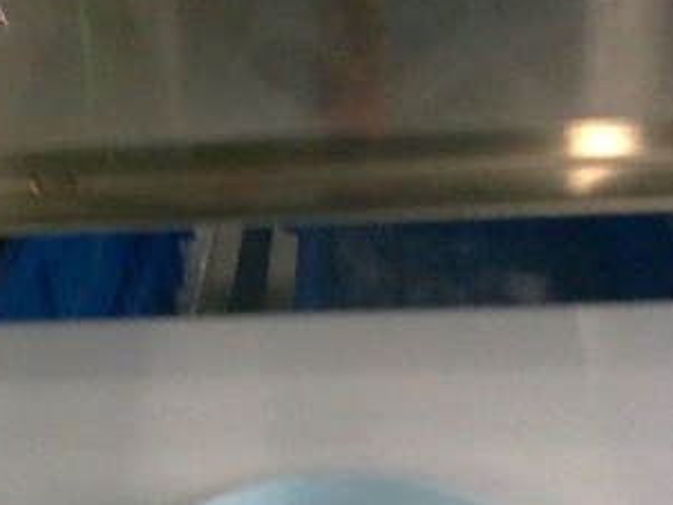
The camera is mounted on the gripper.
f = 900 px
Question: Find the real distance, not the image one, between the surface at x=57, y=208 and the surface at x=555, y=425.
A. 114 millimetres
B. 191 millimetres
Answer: B

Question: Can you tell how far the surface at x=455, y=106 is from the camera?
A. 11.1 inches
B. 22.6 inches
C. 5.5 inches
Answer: A

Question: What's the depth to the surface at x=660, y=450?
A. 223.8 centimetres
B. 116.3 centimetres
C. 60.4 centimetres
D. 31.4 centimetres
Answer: D

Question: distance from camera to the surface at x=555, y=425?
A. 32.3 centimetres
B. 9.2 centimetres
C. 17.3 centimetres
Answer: A

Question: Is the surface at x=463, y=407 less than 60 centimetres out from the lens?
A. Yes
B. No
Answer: A

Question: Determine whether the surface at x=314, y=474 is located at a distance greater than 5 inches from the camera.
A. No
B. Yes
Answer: B

